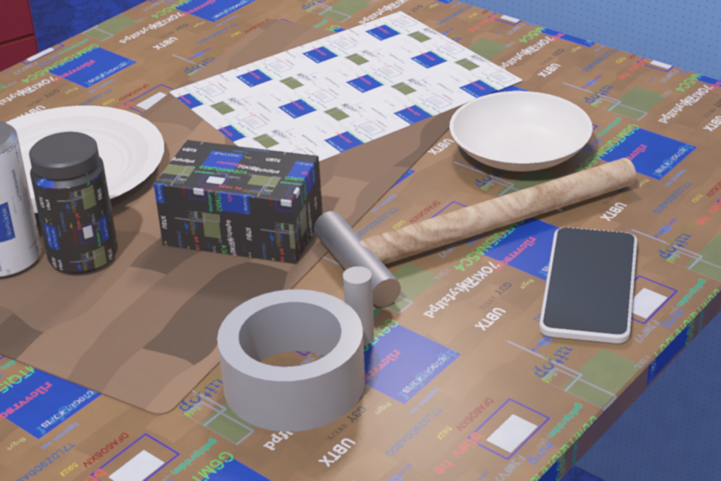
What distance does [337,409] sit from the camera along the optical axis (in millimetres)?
986

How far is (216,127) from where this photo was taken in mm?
1341

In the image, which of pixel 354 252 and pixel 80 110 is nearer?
pixel 354 252

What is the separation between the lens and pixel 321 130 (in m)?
1.33

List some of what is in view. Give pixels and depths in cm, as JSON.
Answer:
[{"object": "jar", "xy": [73, 201], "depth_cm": 110.2}]

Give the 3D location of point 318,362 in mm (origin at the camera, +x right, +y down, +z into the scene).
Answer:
(-30, 87, 970)

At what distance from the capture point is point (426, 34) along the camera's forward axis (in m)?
1.49

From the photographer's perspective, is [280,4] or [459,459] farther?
[280,4]

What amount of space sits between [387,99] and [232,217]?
0.977ft

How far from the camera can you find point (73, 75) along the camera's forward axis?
144.7 cm

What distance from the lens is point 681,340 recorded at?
1069 mm

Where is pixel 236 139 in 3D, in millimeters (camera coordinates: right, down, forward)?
(-120, -98, 1321)

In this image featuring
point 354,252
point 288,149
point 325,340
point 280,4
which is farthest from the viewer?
point 280,4

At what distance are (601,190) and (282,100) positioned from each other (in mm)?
357

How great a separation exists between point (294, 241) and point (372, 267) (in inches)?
3.07

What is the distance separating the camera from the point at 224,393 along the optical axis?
39.80 inches

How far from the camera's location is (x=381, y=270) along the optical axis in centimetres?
109.2

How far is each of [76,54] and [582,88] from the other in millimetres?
548
